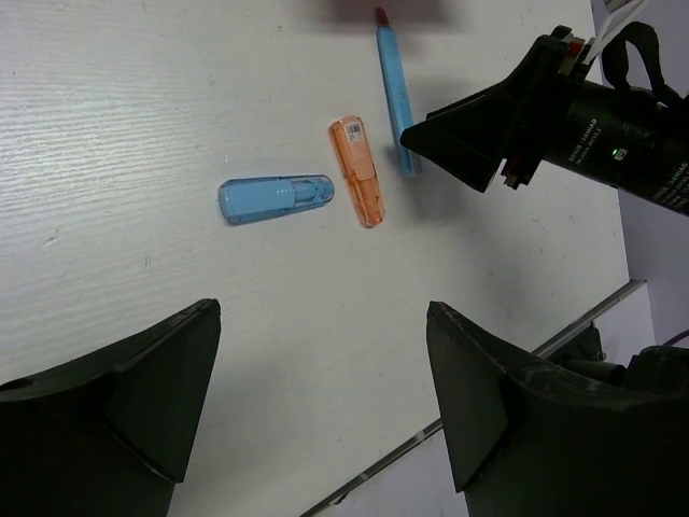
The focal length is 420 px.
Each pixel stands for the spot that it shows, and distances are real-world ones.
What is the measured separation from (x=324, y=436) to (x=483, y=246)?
0.803 ft

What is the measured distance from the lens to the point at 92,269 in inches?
9.04

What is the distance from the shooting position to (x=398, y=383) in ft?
1.178

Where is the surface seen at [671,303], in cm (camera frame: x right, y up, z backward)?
(51.9, -6.3, -64.7)

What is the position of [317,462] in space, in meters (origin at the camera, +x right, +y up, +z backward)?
(-0.014, -0.148, -0.311)

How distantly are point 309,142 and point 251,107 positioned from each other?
1.92 inches

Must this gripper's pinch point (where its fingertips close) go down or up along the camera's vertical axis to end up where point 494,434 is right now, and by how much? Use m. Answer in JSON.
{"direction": "down", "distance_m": 0.018}

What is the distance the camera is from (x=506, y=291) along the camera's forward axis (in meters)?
0.451

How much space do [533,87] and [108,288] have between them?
274mm

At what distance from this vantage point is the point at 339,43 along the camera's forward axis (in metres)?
0.329

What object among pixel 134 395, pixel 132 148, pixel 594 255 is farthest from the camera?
pixel 594 255

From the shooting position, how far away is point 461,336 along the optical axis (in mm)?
108

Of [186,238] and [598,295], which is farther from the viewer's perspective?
[598,295]

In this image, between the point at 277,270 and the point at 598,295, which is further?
the point at 598,295

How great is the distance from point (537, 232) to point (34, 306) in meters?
0.479

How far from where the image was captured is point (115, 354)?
0.303 feet

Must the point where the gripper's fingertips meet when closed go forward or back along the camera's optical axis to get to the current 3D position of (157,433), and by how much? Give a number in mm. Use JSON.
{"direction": "back", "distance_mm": 51}

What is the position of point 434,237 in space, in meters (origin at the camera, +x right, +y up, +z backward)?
(0.090, 0.023, -0.386)

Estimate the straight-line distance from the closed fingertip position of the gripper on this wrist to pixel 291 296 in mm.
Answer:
154

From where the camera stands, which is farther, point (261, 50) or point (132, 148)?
point (261, 50)

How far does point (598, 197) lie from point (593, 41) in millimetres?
387

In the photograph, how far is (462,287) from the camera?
40.9 cm

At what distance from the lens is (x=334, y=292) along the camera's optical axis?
0.322 metres

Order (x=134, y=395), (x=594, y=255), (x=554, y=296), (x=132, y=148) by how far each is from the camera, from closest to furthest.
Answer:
(x=134, y=395) → (x=132, y=148) → (x=554, y=296) → (x=594, y=255)

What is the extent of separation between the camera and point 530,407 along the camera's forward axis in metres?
0.070

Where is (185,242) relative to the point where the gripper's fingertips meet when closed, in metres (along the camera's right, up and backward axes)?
(-0.087, 0.029, -0.109)

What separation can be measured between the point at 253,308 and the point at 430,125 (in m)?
0.184
